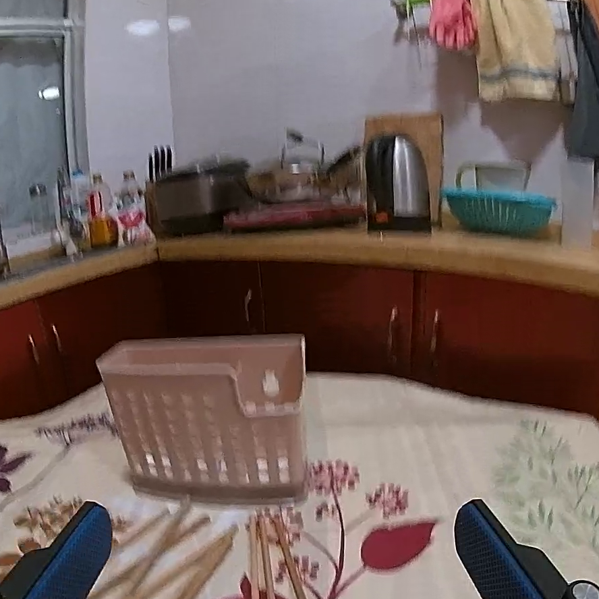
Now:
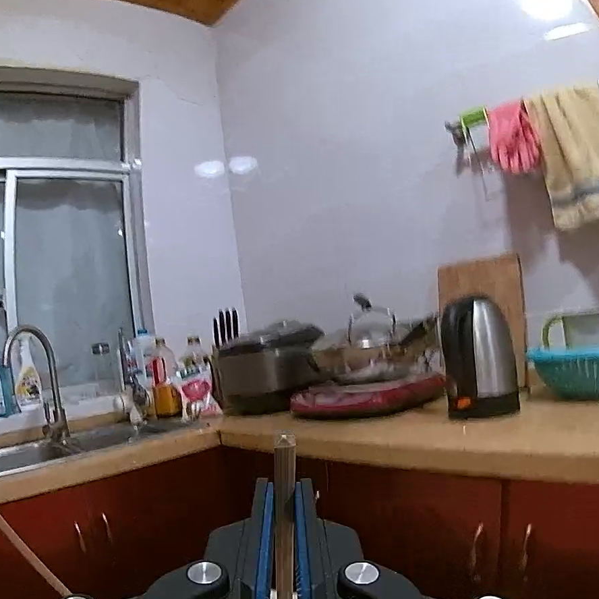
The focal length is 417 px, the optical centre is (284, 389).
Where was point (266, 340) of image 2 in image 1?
[201, 169]
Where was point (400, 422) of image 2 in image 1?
[324, 233]
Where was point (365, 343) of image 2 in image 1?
[295, 169]
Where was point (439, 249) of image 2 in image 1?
[369, 103]
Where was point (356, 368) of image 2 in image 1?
[286, 190]
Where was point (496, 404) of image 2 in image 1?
[410, 224]
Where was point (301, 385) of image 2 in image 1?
[233, 208]
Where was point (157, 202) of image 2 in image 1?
[98, 54]
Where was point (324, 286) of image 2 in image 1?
[256, 129]
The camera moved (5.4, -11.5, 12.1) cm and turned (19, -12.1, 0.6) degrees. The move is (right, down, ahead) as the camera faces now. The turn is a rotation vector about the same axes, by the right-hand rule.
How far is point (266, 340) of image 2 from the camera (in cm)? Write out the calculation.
In image 1: (201, 169)
Lens distortion: too large to triangulate
Depth by eye: about 113.3 cm
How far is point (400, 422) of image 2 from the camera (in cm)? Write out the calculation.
In image 1: (324, 233)
Lens distortion: too large to triangulate
Depth by eye: about 80.7 cm
